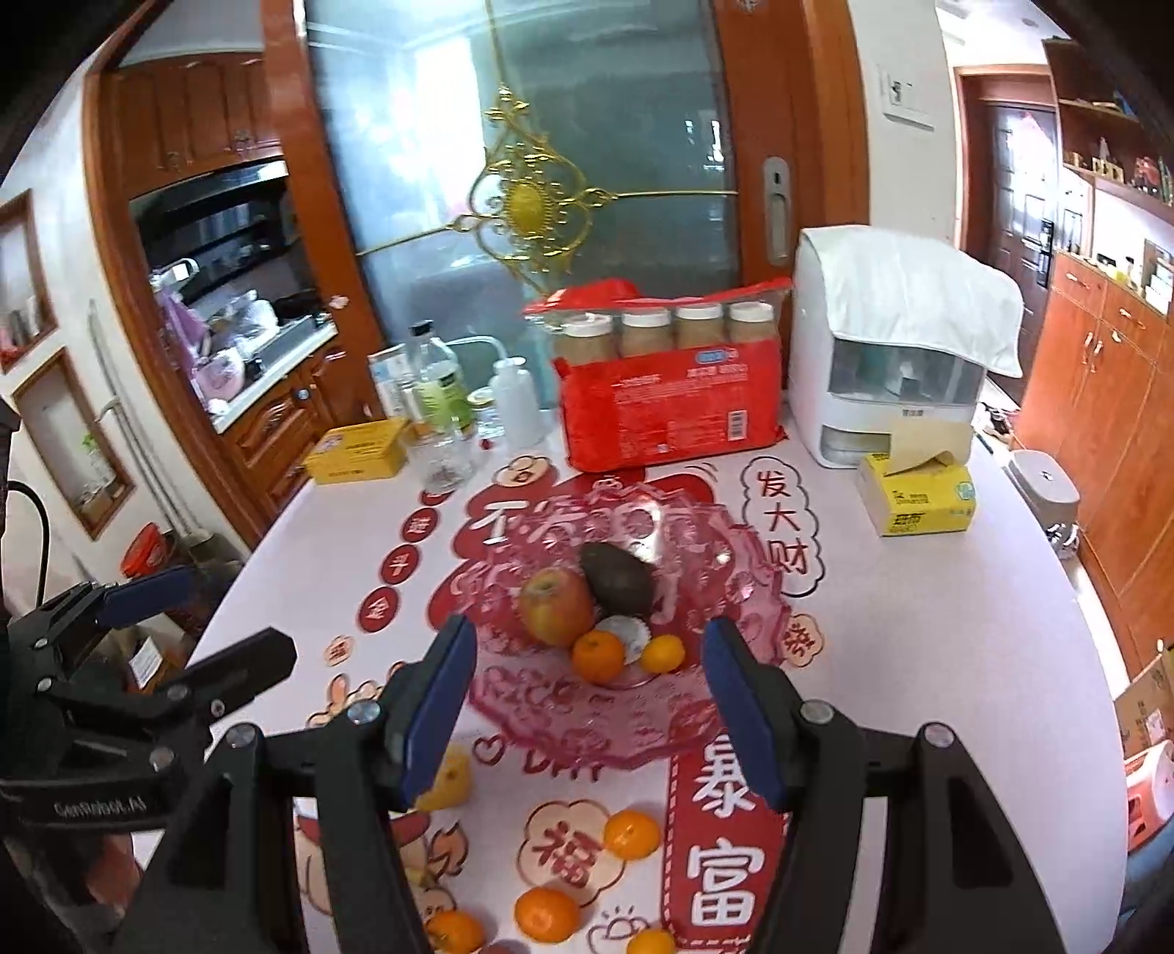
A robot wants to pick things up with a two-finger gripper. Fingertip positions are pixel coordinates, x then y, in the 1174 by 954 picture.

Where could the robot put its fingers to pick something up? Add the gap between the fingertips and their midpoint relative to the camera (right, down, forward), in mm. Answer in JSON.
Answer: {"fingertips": [[597, 858], [668, 816]], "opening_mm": 60, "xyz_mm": [32, 240, 257]}

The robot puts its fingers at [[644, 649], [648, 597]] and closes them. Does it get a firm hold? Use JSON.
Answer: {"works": false, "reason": "finger_hits_object"}

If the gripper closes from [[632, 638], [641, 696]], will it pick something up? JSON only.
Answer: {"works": false, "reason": "slips"}

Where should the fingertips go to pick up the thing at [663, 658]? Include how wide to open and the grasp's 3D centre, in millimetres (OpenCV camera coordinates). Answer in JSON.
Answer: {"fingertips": [[641, 643], [689, 678]], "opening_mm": 55, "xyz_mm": [66, 134, 367]}

